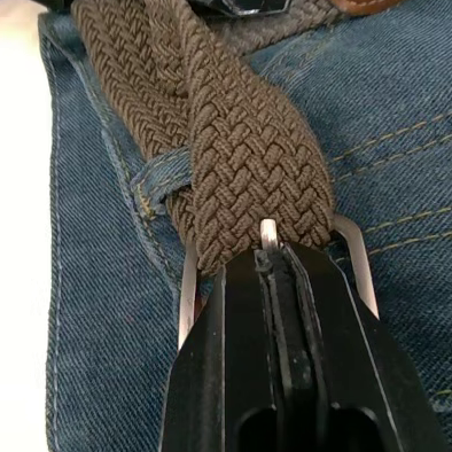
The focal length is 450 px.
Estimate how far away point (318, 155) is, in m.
0.102
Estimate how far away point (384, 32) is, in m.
0.132
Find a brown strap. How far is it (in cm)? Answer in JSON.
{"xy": [205, 96], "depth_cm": 10.6}
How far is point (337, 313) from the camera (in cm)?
6.7
